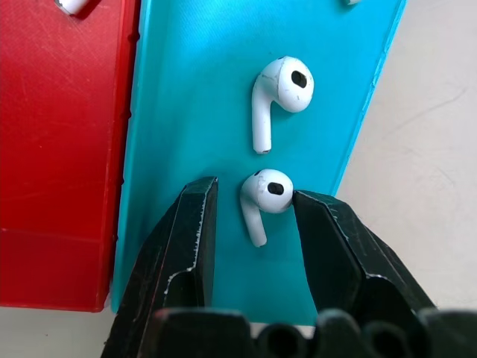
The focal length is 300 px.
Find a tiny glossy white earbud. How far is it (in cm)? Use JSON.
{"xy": [262, 199], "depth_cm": 10.0}
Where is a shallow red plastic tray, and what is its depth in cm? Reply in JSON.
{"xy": [59, 148], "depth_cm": 9.4}
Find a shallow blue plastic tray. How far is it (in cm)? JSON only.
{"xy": [185, 89], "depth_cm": 9.5}
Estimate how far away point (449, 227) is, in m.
0.140
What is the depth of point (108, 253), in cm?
8.9
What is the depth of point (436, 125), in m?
0.121
